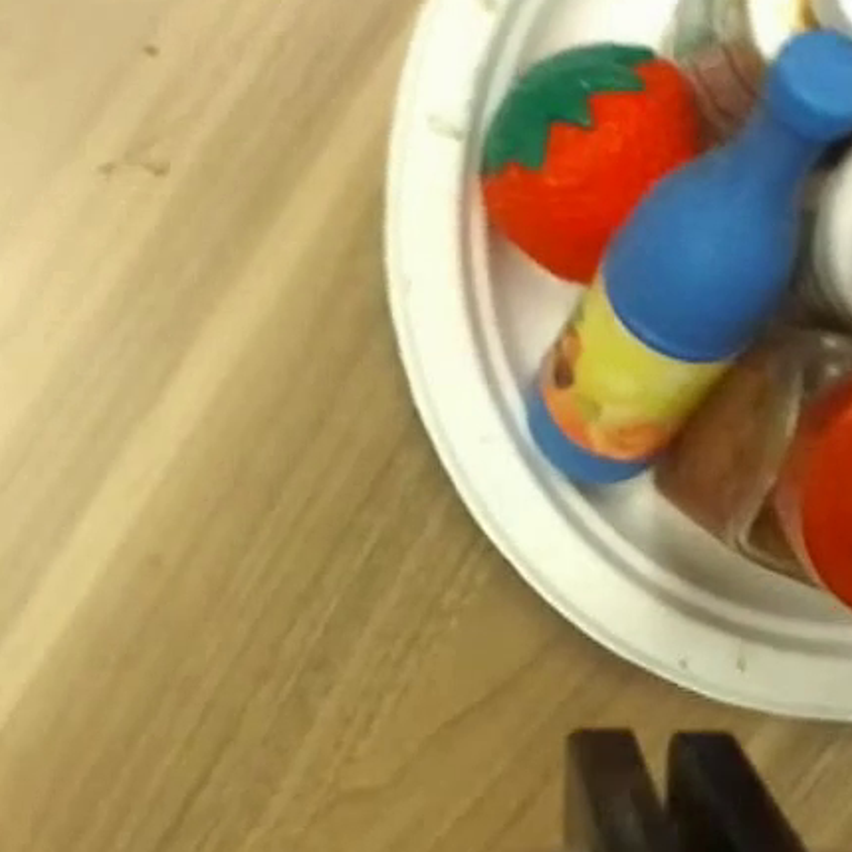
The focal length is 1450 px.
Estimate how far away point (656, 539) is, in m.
0.331
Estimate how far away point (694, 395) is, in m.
0.279
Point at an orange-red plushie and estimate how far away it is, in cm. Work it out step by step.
Position in the image: (599, 119)
Edges: (505, 239), (657, 56)
Apparent size = sqrt((657 - 505)^2 + (239 - 56)^2) = 238 px
Actual size ≈ 4.4 cm
Depth = focal length * actual size / apparent size = 1450 * 4.4 / 238 = 26.8 cm
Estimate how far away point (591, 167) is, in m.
0.278
